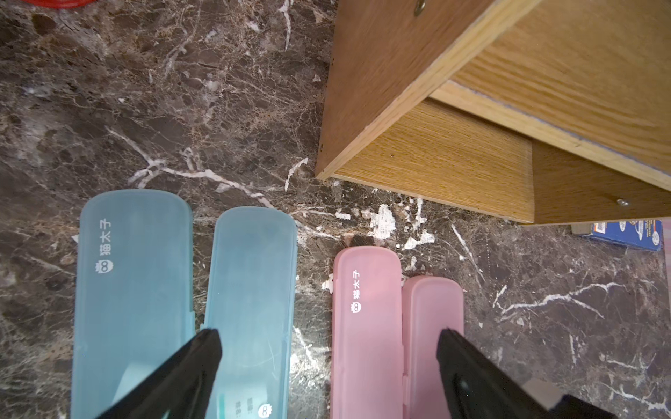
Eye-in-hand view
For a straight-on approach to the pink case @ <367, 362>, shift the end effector 0.04 meters to the right and 0.14 meters down.
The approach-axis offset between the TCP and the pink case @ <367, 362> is 0.08 meters.
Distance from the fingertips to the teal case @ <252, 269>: 0.13 meters.
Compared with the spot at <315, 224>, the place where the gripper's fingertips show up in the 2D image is lower.
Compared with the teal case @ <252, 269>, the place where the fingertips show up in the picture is lower.
